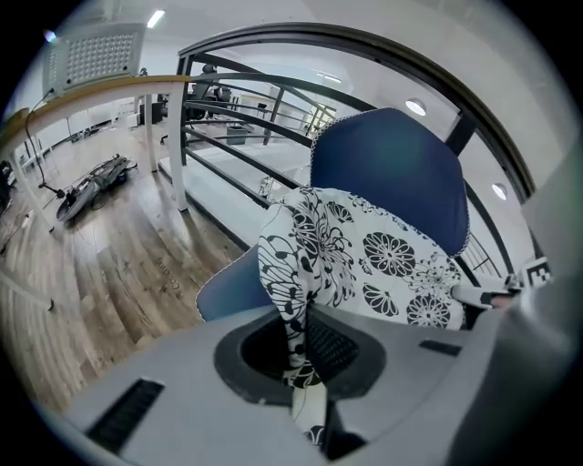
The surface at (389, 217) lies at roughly 9 in from the camera.
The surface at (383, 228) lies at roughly 8 in from the camera.
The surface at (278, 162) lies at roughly 73 in from the camera.
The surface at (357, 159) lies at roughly 11 in from the camera.
